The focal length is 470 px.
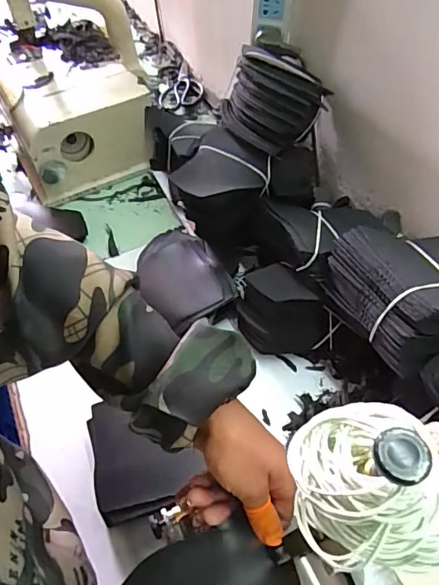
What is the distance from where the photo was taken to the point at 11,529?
340mm

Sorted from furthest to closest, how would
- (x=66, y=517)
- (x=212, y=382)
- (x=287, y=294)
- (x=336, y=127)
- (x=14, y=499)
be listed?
(x=336, y=127)
(x=287, y=294)
(x=66, y=517)
(x=14, y=499)
(x=212, y=382)

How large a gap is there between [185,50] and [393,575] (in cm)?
105.6

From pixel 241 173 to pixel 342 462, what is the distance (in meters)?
0.444

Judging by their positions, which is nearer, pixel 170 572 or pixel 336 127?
pixel 170 572

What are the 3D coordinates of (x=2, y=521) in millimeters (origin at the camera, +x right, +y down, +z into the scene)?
(-157, 165, 336)

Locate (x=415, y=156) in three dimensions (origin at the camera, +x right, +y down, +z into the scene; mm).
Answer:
(236, -165, 566)

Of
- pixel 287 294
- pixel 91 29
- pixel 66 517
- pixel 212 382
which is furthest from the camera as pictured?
pixel 91 29

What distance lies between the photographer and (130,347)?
0.345 m

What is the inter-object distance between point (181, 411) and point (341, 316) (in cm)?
29.5

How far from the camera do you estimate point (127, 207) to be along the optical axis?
0.825 metres

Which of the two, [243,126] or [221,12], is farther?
[221,12]

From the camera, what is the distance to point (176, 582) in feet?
1.127

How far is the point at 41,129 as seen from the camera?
0.729m

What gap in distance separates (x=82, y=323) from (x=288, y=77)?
39.3cm

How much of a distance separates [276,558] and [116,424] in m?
0.252

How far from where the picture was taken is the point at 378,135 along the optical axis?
1.978ft

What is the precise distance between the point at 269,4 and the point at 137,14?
71.7 centimetres

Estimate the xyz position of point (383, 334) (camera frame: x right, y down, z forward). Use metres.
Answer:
(0.172, 0.043, 0.491)

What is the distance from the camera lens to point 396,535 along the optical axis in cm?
20.5

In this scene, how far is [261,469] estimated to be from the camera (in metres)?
0.339

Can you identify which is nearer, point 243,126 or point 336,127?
point 243,126

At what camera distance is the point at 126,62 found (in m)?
0.847
